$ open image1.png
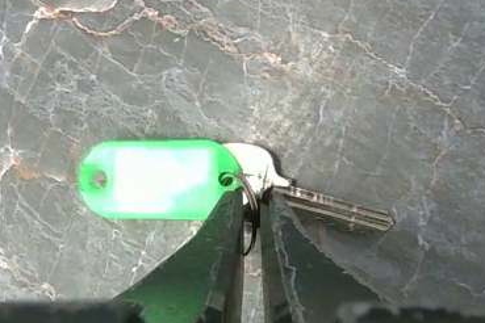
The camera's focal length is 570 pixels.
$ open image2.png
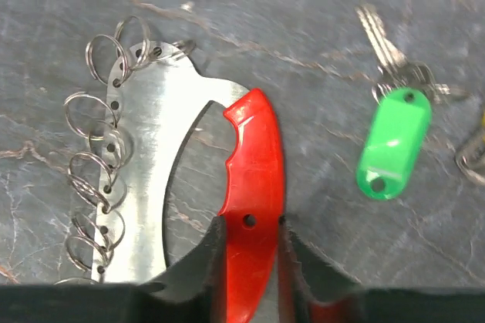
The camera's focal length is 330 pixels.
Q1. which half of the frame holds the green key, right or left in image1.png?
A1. Left

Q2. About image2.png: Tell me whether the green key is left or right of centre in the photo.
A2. Right

